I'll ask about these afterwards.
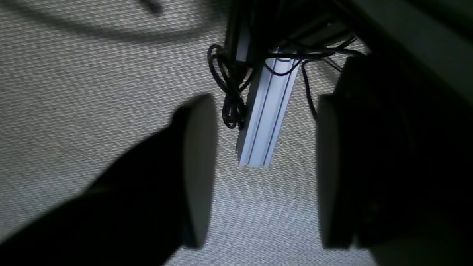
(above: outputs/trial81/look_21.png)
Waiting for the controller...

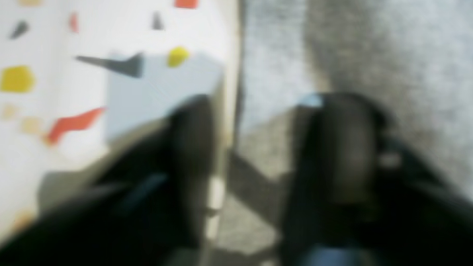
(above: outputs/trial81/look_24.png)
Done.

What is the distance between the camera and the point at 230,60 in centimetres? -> 10.9 cm
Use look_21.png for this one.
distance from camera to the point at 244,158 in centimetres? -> 59.5 cm
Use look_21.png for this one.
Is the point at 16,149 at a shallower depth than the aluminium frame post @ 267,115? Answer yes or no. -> no
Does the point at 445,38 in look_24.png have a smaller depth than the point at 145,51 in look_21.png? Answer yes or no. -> yes
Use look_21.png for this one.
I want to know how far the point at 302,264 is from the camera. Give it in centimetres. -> 89.4 cm
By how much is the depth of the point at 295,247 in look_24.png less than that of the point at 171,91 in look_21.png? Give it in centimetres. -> 54.3 cm
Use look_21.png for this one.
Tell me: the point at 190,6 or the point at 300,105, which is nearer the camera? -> the point at 190,6
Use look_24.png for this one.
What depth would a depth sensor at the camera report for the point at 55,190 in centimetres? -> 11.0 cm
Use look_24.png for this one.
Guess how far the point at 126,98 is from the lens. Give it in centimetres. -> 11.3 cm
